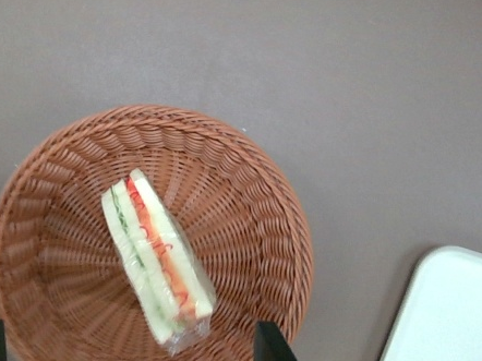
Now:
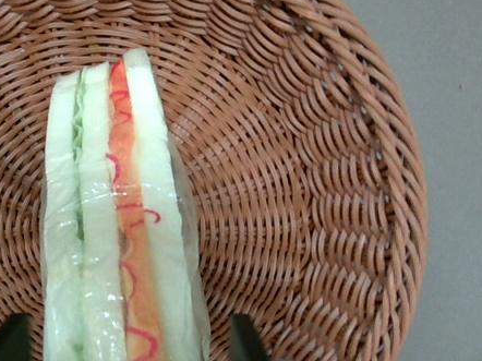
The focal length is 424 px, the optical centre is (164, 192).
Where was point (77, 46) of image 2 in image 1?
[103, 173]
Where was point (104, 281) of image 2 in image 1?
[159, 279]
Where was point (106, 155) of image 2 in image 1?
[140, 227]
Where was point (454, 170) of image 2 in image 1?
[321, 166]
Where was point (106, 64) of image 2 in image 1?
[122, 181]
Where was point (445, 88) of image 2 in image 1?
[298, 126]
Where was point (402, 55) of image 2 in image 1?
[270, 117]
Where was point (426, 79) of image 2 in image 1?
[287, 125]
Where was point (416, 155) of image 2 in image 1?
[280, 176]
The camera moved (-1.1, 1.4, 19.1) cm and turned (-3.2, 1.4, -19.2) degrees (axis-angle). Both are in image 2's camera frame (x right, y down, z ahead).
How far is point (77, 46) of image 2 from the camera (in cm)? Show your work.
Match in image 1: (103, 173)
Lens distortion: small
Corrected for the turn = (103, 173) rotated by (3.2, -1.4, 19.2) degrees = (106, 129)
Shift in y = 129 − 46 = 83 px
Pixels from centre = 129 − 192 = -63 px
Depth = (focal length × move down − pixels from centre × move ahead) / shift = (424 × 1.4 − (-63) × 19.1) / 83 = (593.6 − (-1203.3)) / 83 = 1796.9 / 83 = 21.6 cm
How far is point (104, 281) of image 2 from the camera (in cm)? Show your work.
Match in image 1: (159, 279)
Lens distortion: small
Corrected for the turn = (159, 279) rotated by (3.2, -1.4, 19.2) degrees = (125, 247)
Shift in y = 247 − 281 = -34 px
Pixels from centre = 247 − 192 = 55 px
Depth = (focal length × move down − pixels from centre × move ahead) / shift = (424 × 1.4 − 55 × 19.1) / (-34) = (593.6 − 1050.5) / (-34) = -456.9 / (-34) = 13.4 cm
